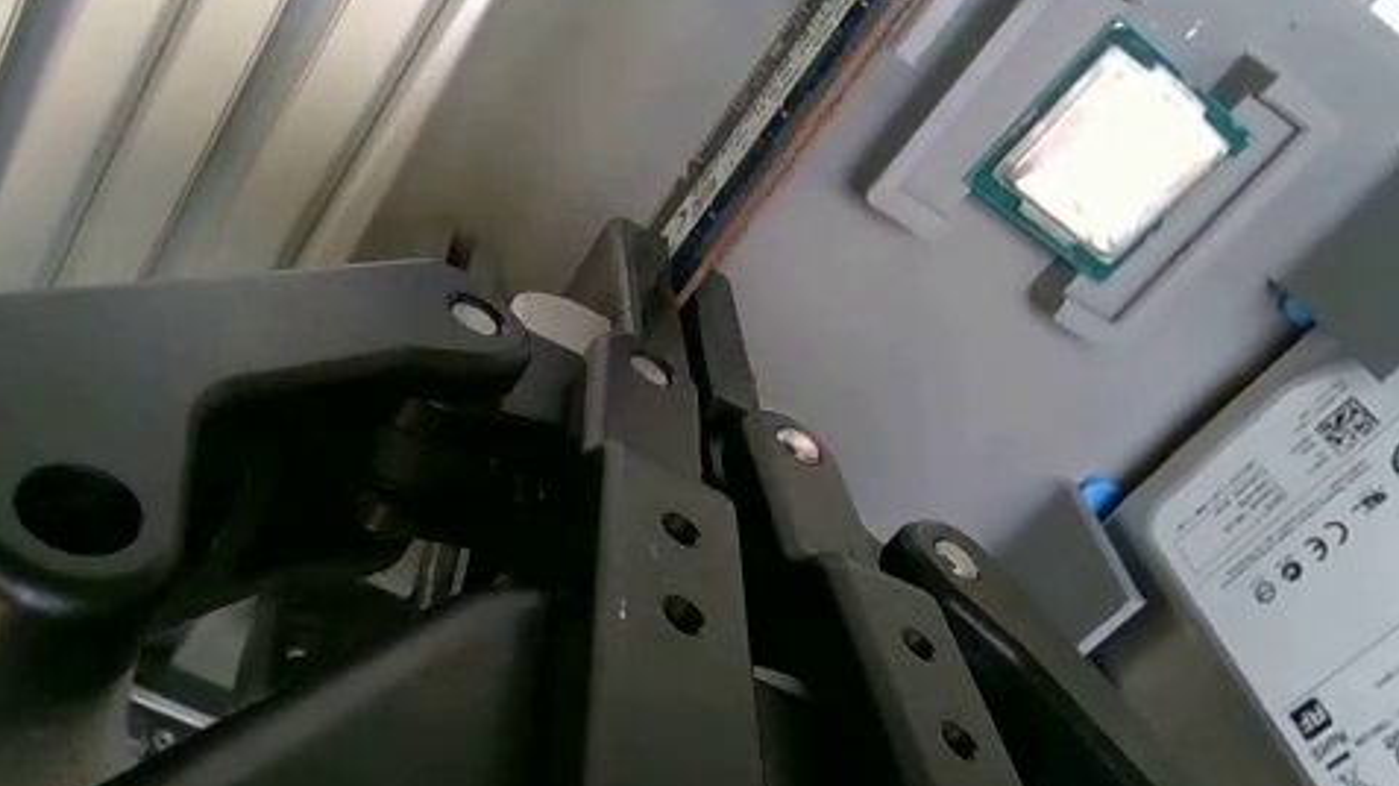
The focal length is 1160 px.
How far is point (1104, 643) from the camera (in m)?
0.241
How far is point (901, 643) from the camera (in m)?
0.091
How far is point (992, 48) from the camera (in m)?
0.197
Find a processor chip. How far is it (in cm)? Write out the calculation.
Position in the image: (1118, 139)
Edges: (1036, 237), (1181, 80)
Size in the image = sqrt((1181 - 1036)^2 + (237 - 80)^2) = 214 px
Physical size ≈ 3.6 cm
Distance from the camera = focal length * physical size / size in the image = 1160 * 3.6 / 214 = 19.5 cm
